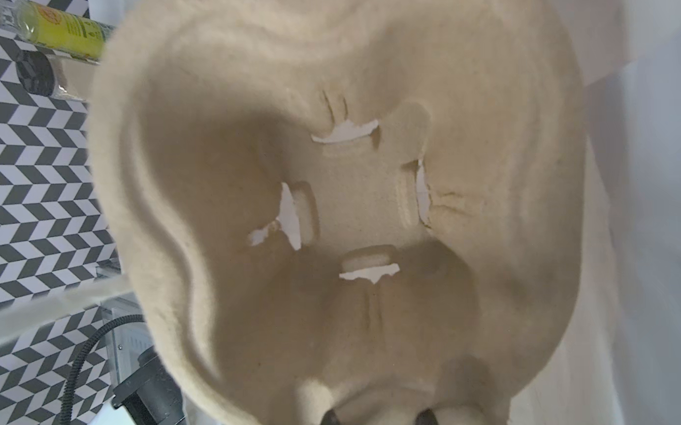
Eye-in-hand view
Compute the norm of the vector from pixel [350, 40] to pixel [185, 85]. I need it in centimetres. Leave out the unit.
3.6
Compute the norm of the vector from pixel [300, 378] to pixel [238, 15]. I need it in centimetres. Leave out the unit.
8.9
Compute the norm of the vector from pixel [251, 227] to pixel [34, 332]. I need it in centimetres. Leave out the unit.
67.1
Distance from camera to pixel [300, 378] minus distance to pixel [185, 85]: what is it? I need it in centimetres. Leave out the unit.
2.6
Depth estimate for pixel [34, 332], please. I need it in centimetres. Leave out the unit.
54.3
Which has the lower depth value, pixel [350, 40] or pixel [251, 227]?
pixel [350, 40]
